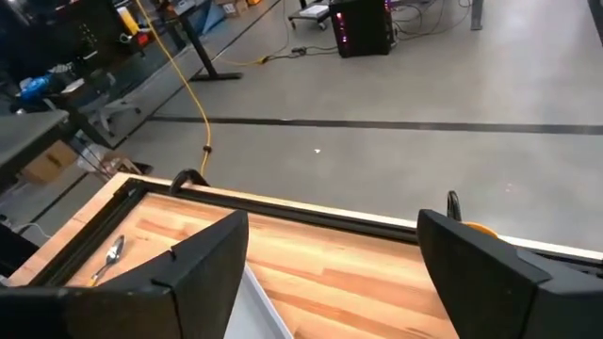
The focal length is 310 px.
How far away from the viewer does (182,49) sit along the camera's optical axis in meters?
4.11

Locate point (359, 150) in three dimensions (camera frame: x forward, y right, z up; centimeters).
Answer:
(189.4, 31.7, 12.0)

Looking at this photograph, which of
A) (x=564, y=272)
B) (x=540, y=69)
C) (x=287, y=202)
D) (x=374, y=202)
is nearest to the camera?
(x=564, y=272)

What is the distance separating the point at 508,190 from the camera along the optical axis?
1.41 metres

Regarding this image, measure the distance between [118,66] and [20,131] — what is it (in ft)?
4.69

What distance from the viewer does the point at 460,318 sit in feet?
0.27

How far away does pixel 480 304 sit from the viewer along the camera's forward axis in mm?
73

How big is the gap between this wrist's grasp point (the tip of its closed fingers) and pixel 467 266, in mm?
44

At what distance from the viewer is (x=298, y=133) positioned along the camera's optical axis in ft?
7.28

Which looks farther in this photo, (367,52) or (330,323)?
(367,52)

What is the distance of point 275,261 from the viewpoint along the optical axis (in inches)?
20.52

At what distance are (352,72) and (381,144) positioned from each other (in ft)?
3.29

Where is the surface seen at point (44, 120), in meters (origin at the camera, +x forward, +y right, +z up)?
(0.978, -0.853, 0.160)

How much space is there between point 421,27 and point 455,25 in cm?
29.3

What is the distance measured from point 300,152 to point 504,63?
5.075 feet

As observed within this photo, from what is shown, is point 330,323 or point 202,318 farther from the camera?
point 330,323

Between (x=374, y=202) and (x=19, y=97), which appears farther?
(x=19, y=97)

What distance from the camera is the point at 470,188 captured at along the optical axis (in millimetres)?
1475

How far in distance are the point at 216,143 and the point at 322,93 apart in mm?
951

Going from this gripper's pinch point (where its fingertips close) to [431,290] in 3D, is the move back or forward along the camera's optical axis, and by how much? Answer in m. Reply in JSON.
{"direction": "forward", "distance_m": 0.309}

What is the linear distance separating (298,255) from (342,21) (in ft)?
8.45

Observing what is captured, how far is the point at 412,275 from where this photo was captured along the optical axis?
0.44 m

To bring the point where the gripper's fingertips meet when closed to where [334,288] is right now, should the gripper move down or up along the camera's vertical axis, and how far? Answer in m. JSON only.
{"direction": "down", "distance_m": 0.161}

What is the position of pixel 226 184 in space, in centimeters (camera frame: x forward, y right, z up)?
(203.3, -54.2, -9.6)

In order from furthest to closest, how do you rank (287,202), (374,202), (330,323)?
(374,202), (287,202), (330,323)

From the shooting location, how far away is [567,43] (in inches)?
81.05

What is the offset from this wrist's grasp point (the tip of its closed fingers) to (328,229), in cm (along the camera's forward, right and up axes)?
(43.0, 2.5, -8.7)
